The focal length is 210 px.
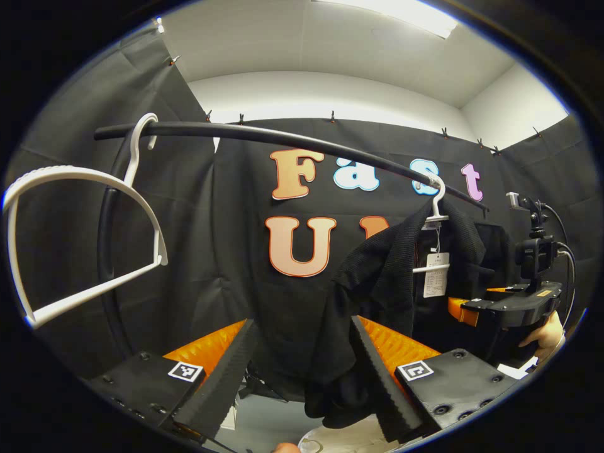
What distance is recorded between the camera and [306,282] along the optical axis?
0.928m

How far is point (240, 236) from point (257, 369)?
0.939m

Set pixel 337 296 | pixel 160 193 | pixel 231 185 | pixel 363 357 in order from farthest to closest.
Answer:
pixel 231 185
pixel 160 193
pixel 337 296
pixel 363 357

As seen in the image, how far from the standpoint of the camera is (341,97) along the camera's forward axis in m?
1.378

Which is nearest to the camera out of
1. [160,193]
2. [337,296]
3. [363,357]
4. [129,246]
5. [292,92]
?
[363,357]

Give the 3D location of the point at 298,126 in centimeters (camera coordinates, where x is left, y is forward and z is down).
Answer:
(2.1, 112.4, -71.1)

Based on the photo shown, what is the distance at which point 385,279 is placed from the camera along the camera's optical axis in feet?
0.987

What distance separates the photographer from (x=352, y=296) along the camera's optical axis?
327mm

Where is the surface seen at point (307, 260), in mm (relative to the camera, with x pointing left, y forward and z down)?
(-25, 926, 182)

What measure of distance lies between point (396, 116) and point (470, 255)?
69.23 inches

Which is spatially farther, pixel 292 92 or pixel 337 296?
pixel 292 92

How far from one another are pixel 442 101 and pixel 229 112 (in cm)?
247.9

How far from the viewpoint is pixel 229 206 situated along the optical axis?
40.39 inches

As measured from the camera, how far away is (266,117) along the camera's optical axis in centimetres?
124.4

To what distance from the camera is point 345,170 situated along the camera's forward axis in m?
0.996

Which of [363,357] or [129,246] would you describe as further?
[129,246]

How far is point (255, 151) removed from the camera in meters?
1.051

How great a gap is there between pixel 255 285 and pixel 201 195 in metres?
0.594

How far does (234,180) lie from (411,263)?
1.001 m

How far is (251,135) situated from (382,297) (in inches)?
12.83

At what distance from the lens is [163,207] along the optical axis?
2.104 feet

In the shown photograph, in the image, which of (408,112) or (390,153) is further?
(408,112)

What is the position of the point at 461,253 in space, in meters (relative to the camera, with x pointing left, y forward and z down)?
(-0.258, 0.249, 0.049)
